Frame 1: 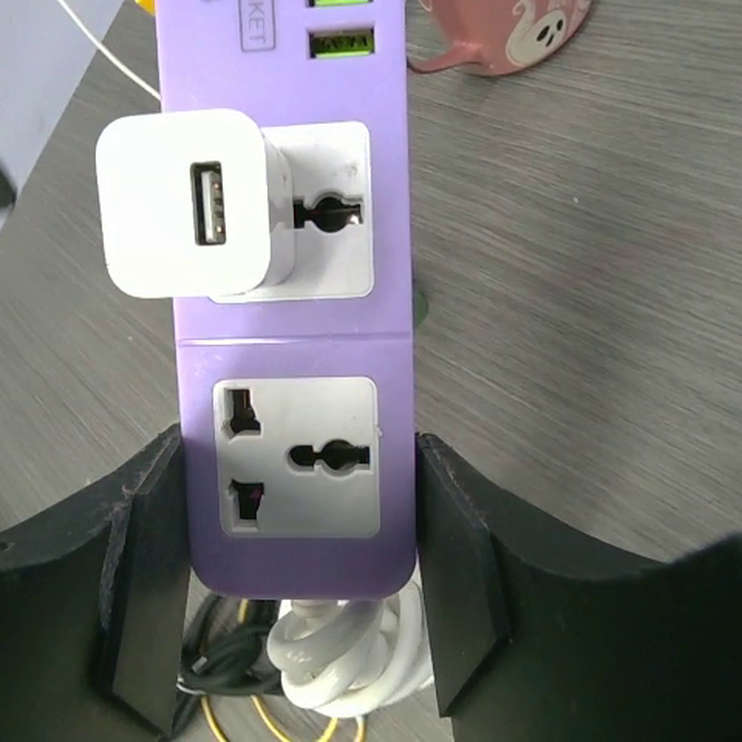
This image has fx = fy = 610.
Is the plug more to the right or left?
left
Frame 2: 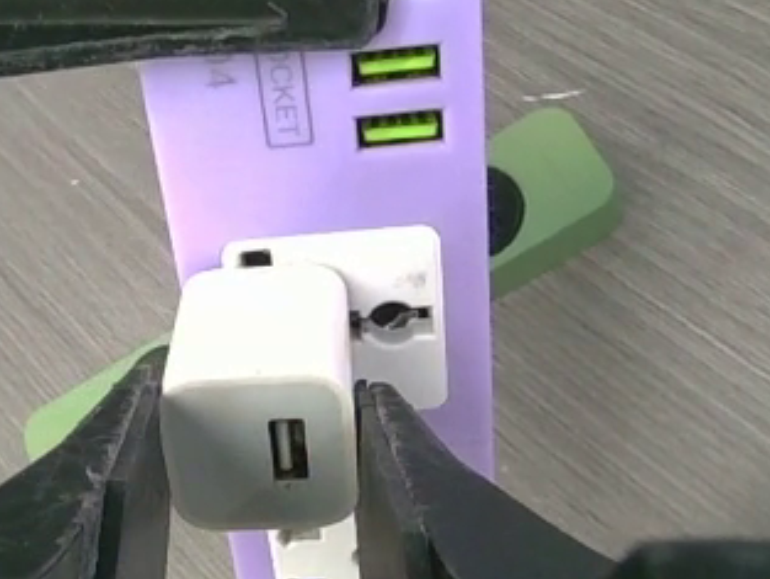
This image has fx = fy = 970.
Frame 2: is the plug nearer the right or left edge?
left
